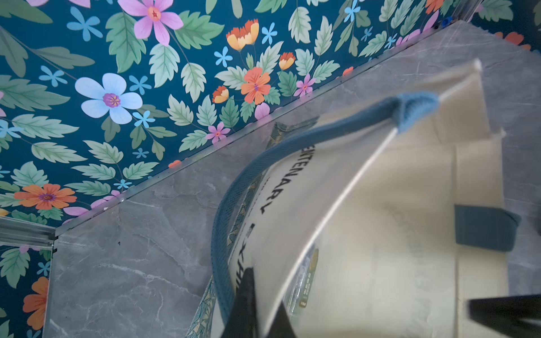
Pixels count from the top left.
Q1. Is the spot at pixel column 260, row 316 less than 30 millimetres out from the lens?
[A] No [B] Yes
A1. [A] No

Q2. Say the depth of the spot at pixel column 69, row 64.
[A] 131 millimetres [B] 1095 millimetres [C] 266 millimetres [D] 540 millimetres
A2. [C] 266 millimetres

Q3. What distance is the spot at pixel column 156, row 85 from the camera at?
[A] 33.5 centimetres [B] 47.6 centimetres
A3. [A] 33.5 centimetres

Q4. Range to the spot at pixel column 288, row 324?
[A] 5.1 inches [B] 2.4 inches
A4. [B] 2.4 inches

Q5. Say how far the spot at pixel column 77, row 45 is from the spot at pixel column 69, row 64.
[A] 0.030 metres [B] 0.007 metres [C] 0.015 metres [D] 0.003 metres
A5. [A] 0.030 metres

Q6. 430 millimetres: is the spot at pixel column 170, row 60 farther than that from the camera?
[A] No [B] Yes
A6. [A] No

